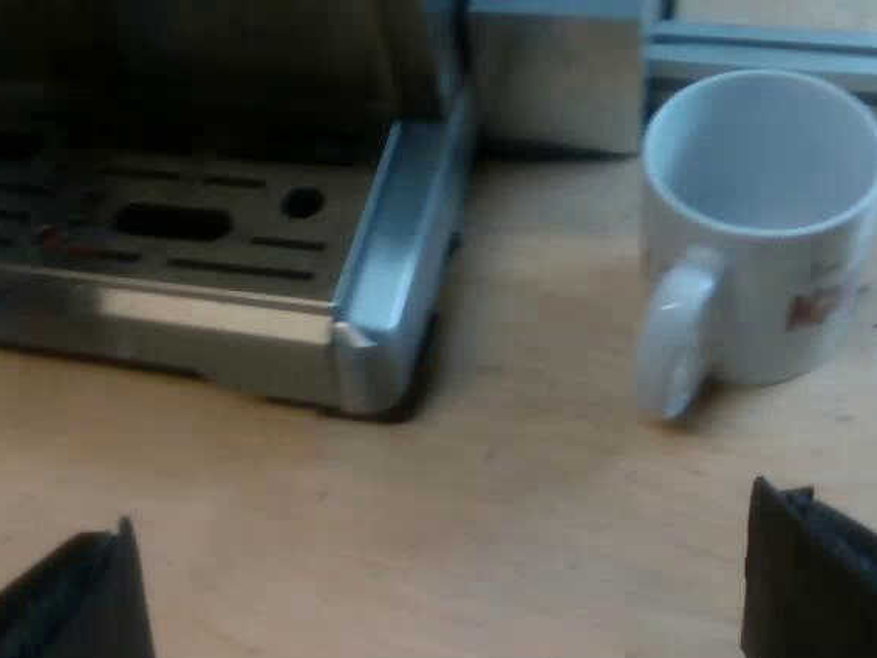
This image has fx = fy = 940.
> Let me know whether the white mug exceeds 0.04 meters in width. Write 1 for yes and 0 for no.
1
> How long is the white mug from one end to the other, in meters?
about 0.12 meters
